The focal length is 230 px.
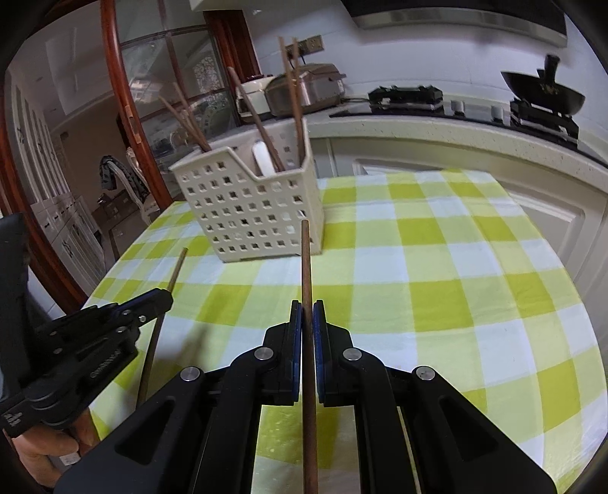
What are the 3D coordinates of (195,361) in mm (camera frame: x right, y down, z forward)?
(-108, 109, 195)

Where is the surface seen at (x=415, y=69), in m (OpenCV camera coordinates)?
(0.462, -0.766, 0.686)

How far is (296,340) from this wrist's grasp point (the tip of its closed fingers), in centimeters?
4.2

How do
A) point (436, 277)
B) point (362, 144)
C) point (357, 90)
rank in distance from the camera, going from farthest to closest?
point (357, 90)
point (362, 144)
point (436, 277)

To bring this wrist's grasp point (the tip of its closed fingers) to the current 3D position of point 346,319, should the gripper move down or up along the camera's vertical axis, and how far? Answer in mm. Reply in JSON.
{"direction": "down", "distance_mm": 25}

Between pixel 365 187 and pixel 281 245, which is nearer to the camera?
pixel 281 245

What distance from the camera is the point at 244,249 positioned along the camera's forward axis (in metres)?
0.291

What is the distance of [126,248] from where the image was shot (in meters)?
2.413

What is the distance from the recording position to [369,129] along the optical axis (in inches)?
18.15

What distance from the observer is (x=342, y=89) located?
831 millimetres

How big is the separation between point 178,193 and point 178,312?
1131 millimetres

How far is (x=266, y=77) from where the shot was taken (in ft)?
3.186

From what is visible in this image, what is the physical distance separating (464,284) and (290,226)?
198mm

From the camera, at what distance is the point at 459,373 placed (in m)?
0.134

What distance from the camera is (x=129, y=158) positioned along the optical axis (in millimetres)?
2276

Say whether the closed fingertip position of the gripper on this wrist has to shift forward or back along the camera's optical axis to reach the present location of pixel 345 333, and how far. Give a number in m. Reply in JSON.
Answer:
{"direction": "back", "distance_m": 0.034}

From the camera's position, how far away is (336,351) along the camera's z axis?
84 millimetres

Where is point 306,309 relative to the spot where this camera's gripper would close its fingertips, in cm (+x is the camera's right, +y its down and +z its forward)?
(-0.1, -0.6, -0.8)

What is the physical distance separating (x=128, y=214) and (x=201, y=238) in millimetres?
4737

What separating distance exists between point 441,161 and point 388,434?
51.8cm

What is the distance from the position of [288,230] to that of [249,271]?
7.4cm

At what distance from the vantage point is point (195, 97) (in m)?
1.038

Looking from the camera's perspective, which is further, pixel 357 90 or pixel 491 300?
pixel 357 90

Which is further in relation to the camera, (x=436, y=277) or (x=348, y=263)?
(x=348, y=263)

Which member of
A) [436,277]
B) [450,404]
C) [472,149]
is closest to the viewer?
[450,404]

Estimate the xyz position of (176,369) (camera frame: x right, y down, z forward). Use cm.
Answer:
(-13.2, 12.0, 19.0)

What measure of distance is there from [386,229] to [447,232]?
0.083 meters
